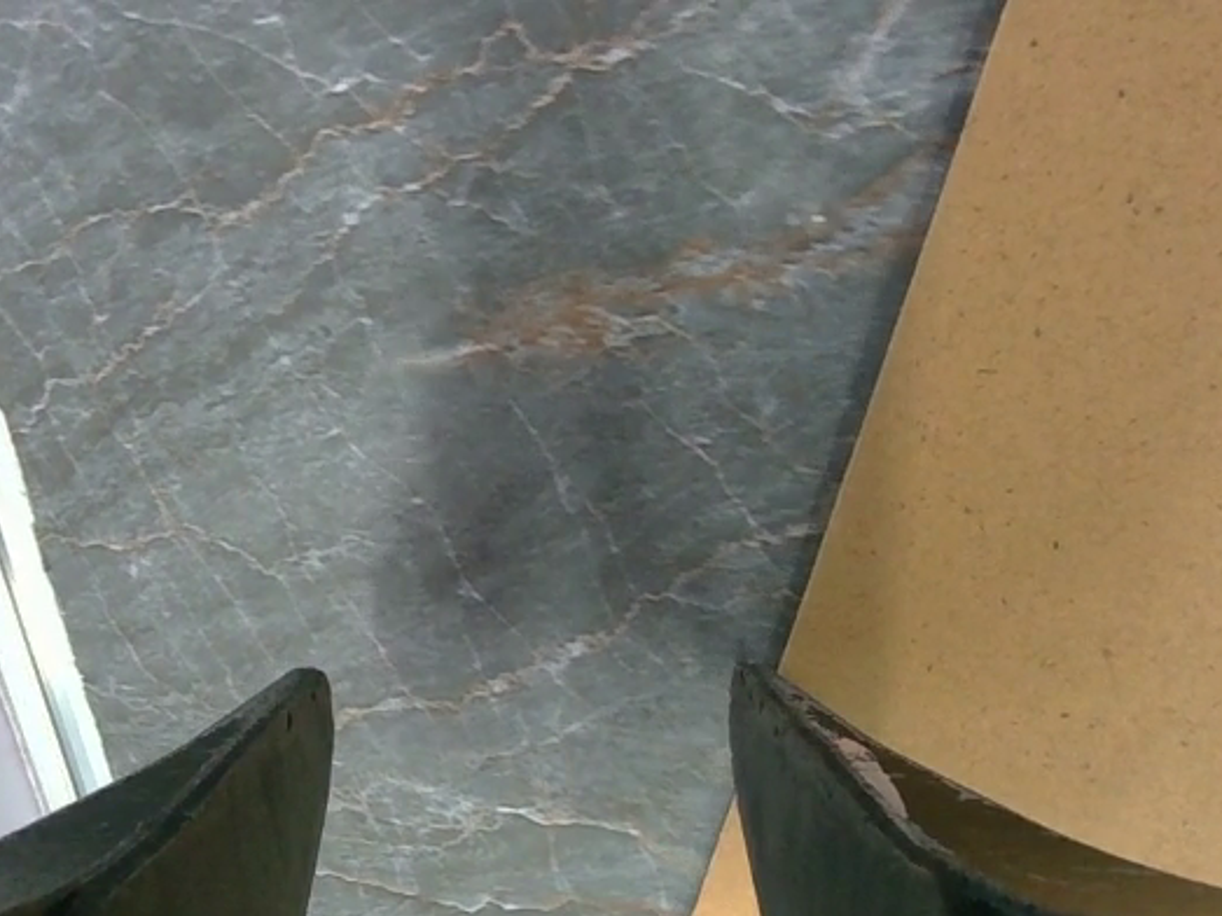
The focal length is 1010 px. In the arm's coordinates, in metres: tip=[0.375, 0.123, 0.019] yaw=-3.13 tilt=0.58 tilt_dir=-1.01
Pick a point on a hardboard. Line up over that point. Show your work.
Hardboard: at (1157, 613)
Where the gripper would land: (555, 654)
Error right in the picture ≈ 0.080 m
Error up in the picture ≈ 0.021 m
Picture right, in the arm's axes = (cos(yaw), sin(yaw)) = (cos(-3.13), sin(-3.13)) = (-1.000, -0.012)
Picture up, in the arm's axes = (-sin(yaw), cos(yaw)) = (0.012, -1.000)
Move = error right · picture right + error up · picture up = 0.080 · (-1.000, -0.012) + 0.021 · (0.012, -1.000) = (-0.080, -0.022) m
New position = tip + move = (0.375, 0.123) + (-0.080, -0.022) = (0.295, 0.101) m
Distance to move = √((-0.080)² + (-0.022)²) = 0.083 m
Lined up before the move (within 0.02 m)? 0.083 ≥ 0.02, so no
